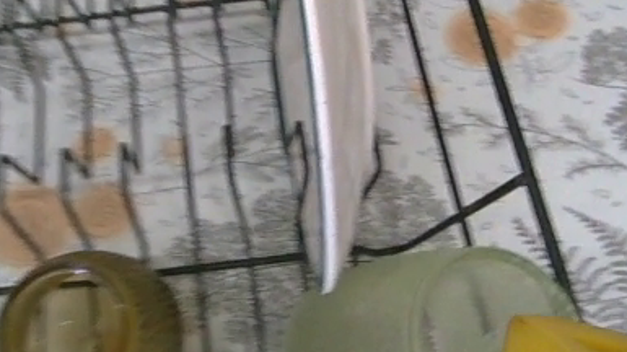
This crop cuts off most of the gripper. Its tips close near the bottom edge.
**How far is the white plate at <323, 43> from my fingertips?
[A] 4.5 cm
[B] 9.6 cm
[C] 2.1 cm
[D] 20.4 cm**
B

